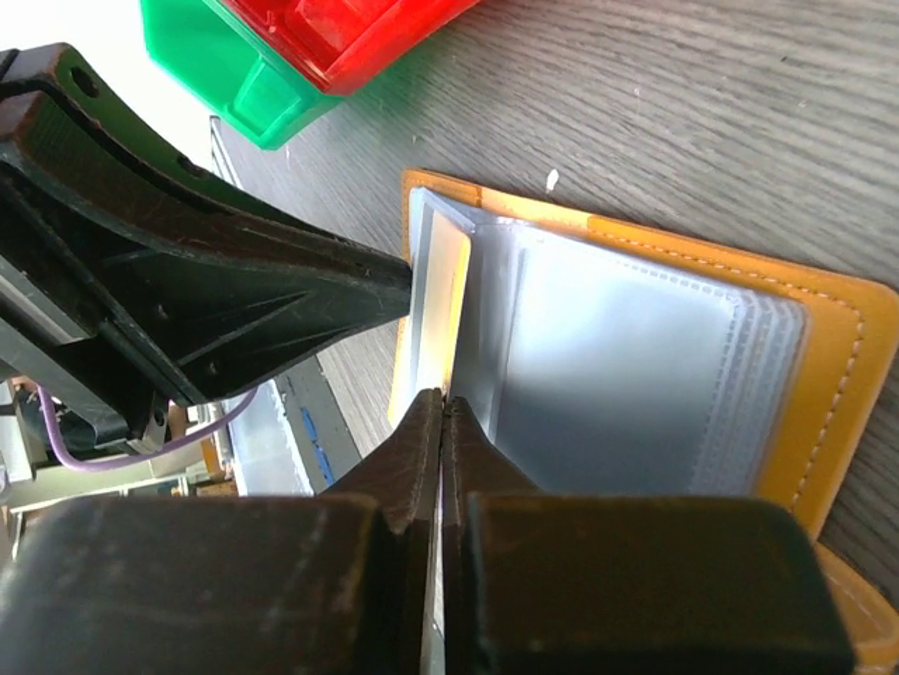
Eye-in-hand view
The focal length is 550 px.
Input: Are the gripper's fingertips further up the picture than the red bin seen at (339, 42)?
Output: No.
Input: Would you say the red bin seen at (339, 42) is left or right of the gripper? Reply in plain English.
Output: To line up with the red bin seen at (339, 42), the gripper must shift left.
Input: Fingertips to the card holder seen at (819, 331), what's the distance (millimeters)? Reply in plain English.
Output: The distance from the fingertips to the card holder seen at (819, 331) is 92 millimetres.
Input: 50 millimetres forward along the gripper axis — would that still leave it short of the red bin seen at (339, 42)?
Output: yes
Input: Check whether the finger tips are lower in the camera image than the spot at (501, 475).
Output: No.
